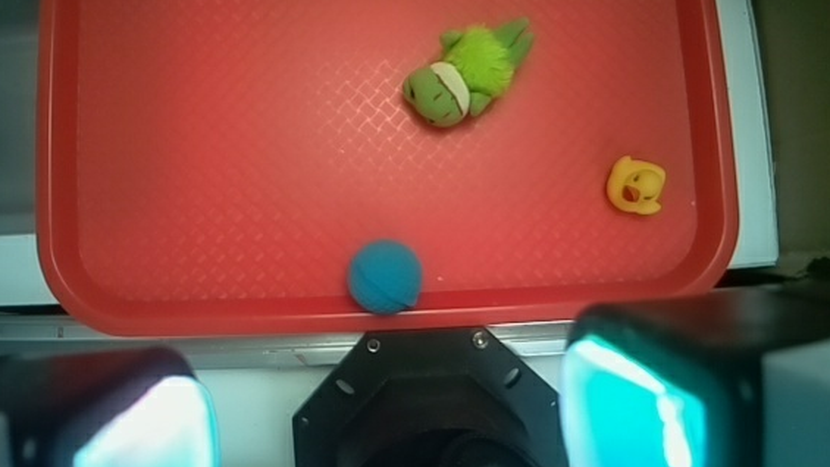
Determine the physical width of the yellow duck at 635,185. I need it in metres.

I'd say 0.03 metres.

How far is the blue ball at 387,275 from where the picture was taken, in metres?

It's 0.26 metres away.

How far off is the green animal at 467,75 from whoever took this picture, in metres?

Maybe 0.27 metres.

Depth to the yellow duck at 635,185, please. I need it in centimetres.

27 centimetres or so.

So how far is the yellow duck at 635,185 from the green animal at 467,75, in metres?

Just about 0.12 metres.

